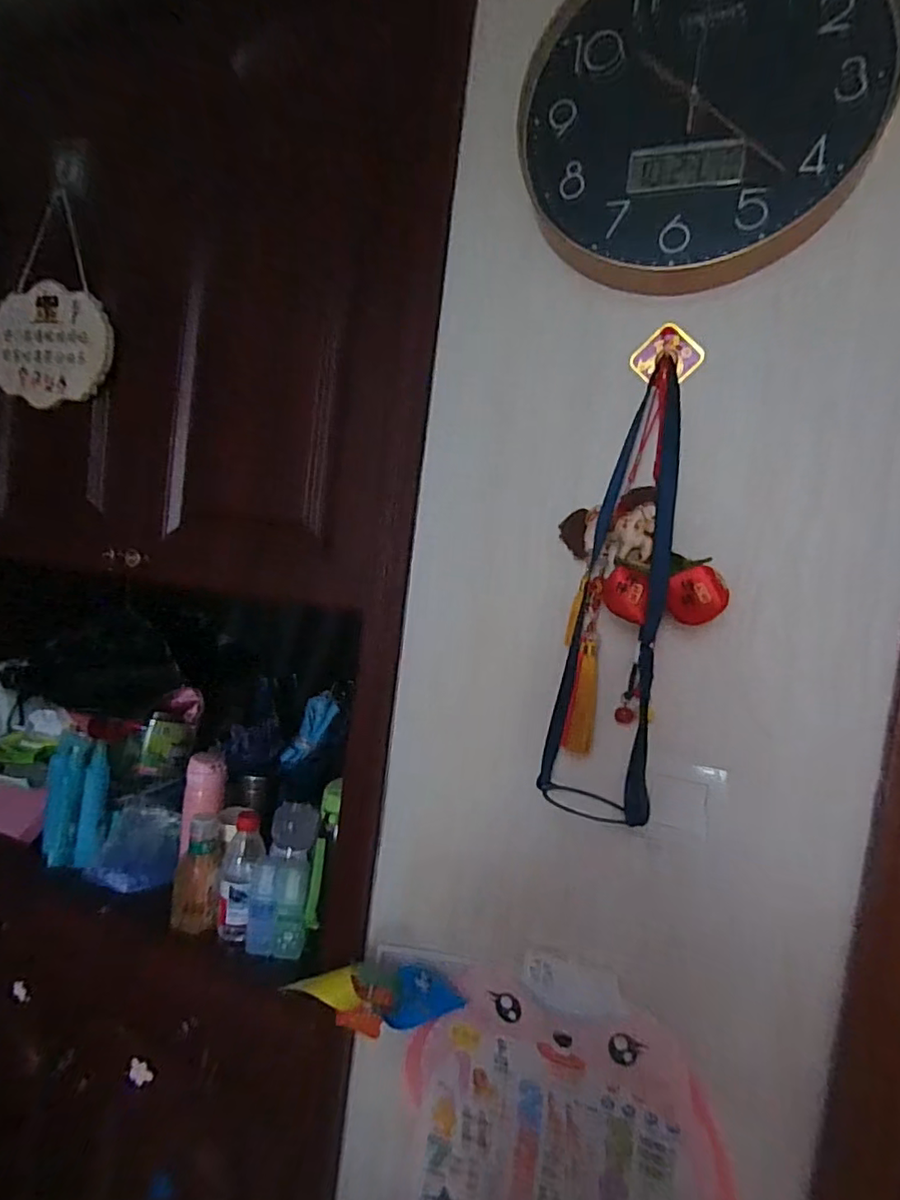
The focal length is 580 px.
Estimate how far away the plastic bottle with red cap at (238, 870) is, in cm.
85.7
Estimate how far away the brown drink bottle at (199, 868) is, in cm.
86.7
